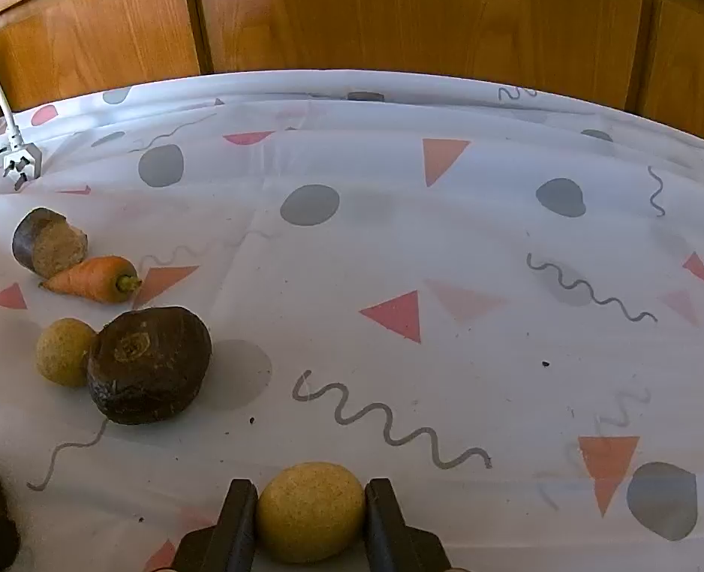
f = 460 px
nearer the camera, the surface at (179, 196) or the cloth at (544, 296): the cloth at (544, 296)
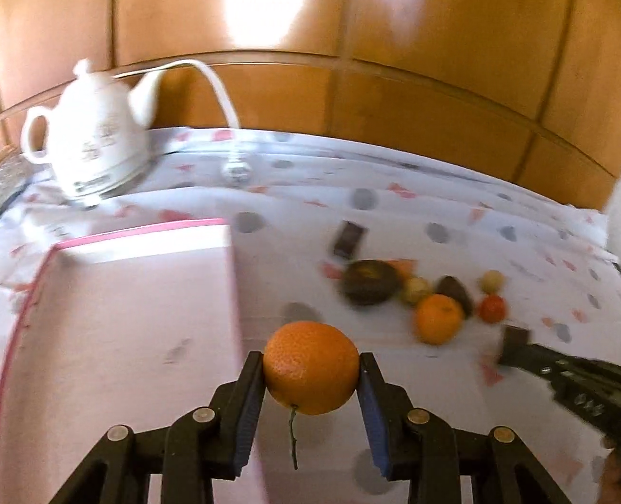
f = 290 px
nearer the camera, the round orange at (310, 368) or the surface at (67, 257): the round orange at (310, 368)
